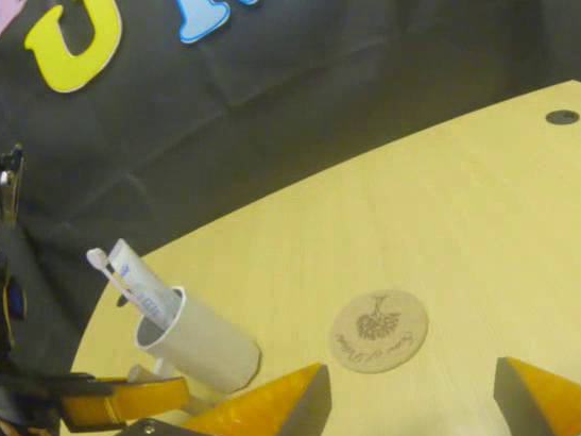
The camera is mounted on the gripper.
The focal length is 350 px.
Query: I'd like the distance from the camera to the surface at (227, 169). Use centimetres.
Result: Roughly 70.3 cm from the viewpoint.
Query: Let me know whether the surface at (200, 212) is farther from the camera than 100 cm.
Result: Nope.
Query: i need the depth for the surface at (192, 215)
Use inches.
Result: Estimated at 29.7 in.
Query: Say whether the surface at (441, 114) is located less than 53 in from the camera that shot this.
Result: Yep.
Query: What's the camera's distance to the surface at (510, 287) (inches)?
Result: 9.3 in.
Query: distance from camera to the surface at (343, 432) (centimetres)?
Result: 21.6 cm.
